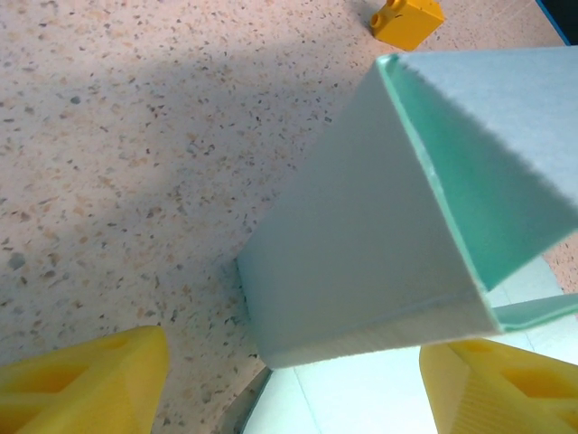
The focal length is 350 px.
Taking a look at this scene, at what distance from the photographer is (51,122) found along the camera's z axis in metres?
0.125

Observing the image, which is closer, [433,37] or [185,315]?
[185,315]

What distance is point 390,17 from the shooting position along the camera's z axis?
0.234 m

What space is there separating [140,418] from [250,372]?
0.057 m

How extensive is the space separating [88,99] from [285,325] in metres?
0.113

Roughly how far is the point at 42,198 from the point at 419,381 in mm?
175

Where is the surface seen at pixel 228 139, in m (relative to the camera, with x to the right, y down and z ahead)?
(-0.027, -0.035, 0.160)

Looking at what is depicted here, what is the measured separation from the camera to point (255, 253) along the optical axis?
12.2 cm

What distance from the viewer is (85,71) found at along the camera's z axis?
13.8 cm

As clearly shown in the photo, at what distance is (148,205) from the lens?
13.3 cm

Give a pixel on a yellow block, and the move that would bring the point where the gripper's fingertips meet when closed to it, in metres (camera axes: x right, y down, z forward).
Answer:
(406, 20), offset (0.079, -0.167, 0.143)

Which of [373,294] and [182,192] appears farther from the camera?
[182,192]

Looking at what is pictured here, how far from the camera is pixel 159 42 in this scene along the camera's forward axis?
159 mm

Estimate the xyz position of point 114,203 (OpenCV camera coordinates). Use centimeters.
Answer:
(-6.3, -0.5, 12.7)

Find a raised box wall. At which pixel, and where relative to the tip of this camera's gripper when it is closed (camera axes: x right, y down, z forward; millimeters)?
[361, 254], offset (13, -27, -25)

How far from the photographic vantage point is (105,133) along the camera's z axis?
0.134 meters

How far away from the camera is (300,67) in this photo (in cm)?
20.0

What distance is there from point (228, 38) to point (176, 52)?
33mm
